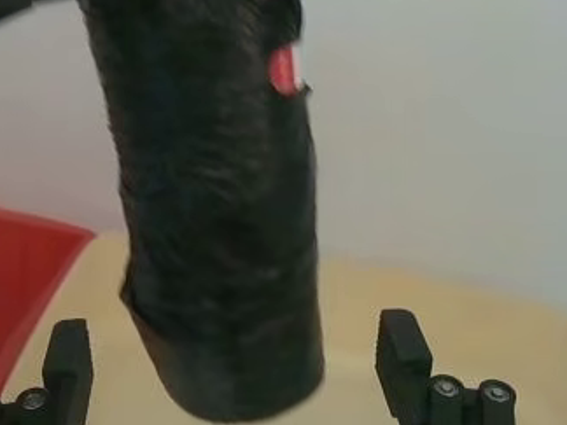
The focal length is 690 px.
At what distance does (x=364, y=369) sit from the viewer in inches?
19.24

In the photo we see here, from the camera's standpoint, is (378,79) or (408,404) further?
(378,79)

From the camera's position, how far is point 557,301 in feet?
1.76

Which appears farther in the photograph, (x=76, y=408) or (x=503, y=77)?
(x=503, y=77)

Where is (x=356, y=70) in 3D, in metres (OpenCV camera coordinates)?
(0.049, -0.098, 0.478)

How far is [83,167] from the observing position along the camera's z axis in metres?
0.51

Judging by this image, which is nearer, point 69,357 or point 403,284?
point 69,357

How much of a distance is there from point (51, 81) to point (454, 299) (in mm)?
326

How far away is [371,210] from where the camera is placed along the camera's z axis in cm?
52.4

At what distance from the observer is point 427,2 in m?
0.45

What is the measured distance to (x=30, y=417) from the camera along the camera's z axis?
0.14m

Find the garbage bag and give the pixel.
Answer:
(202, 128)

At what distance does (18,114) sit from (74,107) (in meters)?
0.04

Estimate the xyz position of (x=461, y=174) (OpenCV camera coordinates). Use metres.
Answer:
(0.126, -0.028, 0.510)

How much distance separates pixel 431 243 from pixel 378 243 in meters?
0.04

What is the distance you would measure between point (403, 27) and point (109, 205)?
251mm

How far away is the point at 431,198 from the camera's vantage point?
51.9cm

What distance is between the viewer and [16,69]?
480 millimetres
